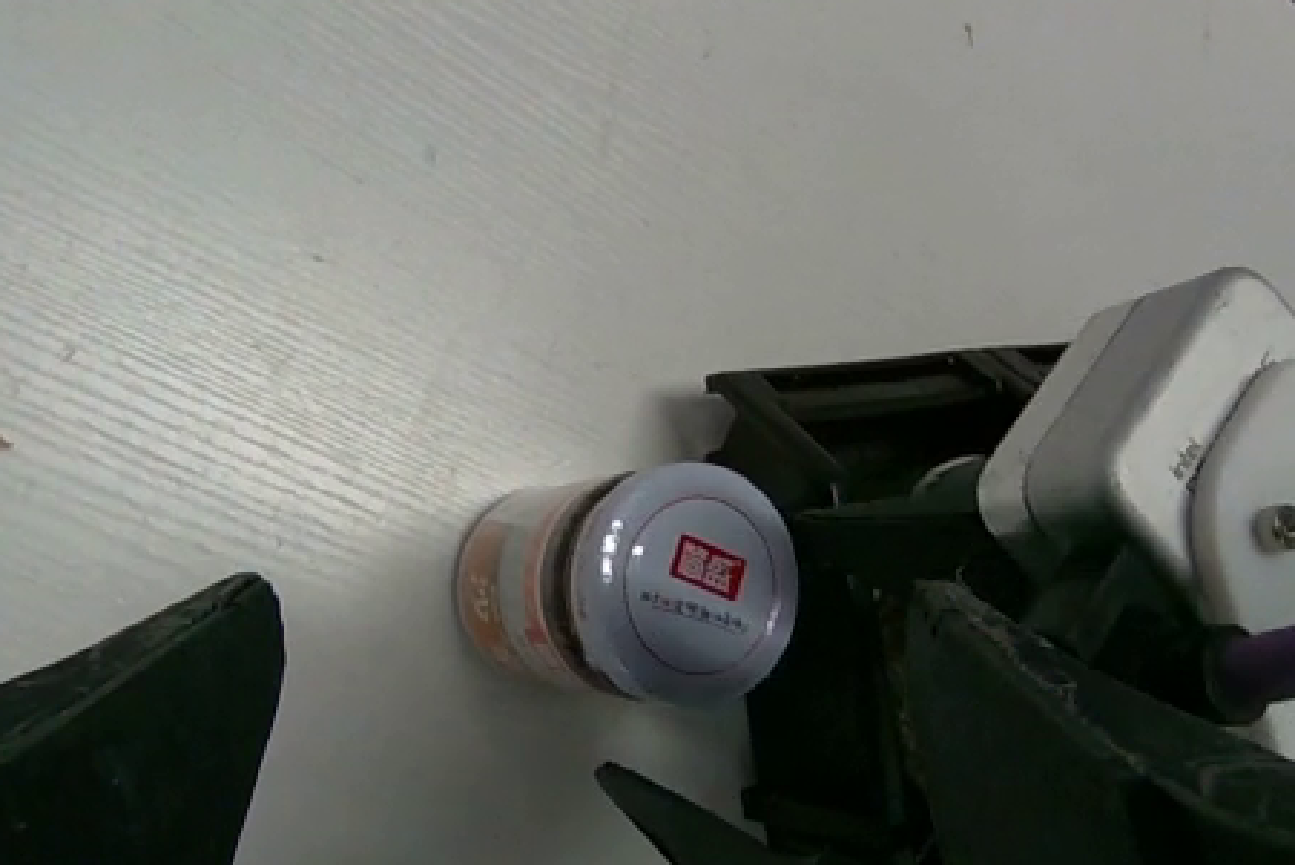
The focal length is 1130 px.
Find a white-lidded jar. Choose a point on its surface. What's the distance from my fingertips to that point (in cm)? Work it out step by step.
Where the fingertips would meet: at (589, 600), depth ~ 14.9 cm
White-lidded jar: at (641, 584), depth ~ 27.1 cm
Forward = object depth - fingertip depth = 27.1 - 14.9 = 12.2 cm
Right of the fingertips ~ 0.8 cm
Down from the fingertips ~ 1.0 cm
Distance = sqrt(forward**2 + right**2 + down**2) = sqrt(12.2**2 + 0.8**2 + 1.0**2) = 12.3 cm
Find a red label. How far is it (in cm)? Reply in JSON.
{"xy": [699, 564], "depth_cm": 27.9}
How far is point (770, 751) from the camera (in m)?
0.38
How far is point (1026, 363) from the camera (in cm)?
41.9
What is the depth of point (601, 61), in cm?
39.0
